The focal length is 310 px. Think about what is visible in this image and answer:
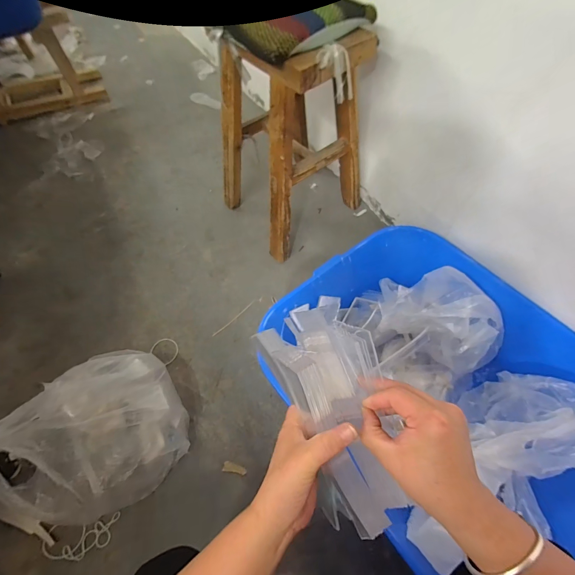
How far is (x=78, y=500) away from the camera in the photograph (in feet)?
1.864

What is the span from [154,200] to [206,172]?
0.654 feet

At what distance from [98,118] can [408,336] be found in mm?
1419

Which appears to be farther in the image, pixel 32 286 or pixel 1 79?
pixel 1 79

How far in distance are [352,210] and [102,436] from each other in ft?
2.858

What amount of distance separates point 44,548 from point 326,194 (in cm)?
108.7

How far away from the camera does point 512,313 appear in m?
0.669

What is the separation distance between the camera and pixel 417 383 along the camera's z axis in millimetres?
676

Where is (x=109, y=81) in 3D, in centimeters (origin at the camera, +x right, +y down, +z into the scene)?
(-77.4, -89.6, 136.5)

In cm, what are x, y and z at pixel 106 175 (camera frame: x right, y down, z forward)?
(-63.8, -39.3, 110.2)

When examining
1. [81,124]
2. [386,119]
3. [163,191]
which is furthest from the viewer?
[81,124]

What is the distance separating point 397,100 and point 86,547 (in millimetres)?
1119

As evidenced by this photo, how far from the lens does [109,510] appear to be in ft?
1.918

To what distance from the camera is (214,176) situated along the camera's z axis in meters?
1.078

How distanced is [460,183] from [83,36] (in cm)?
193.5

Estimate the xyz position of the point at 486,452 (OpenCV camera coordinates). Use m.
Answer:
(0.320, 0.266, 0.504)

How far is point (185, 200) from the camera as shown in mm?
1033

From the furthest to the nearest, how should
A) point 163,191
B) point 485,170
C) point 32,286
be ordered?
point 163,191, point 32,286, point 485,170

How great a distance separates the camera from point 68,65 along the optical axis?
47.74 inches

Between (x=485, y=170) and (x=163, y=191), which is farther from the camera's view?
(x=163, y=191)

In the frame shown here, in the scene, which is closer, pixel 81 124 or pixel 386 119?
pixel 386 119

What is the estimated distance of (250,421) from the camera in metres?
0.701

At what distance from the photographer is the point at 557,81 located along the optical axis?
0.449m
